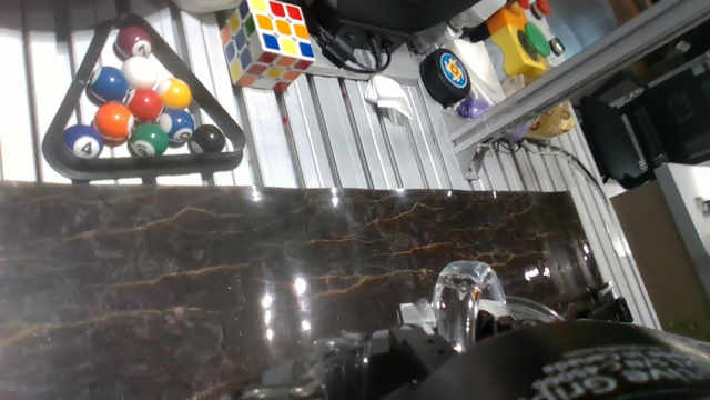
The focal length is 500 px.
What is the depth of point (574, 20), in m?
3.72
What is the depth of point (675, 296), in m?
1.70
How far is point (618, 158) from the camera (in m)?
2.41
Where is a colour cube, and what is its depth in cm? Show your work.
Pixel: (270, 55)
Opposite edges: (223, 45), (311, 45)
Size in pixels = 311 - 223 = 88 px
Actual size ≈ 7.9 cm
Distance from the camera = focal length * actual size / size in pixels = 500 * 7.9 / 88 = 44.9 cm
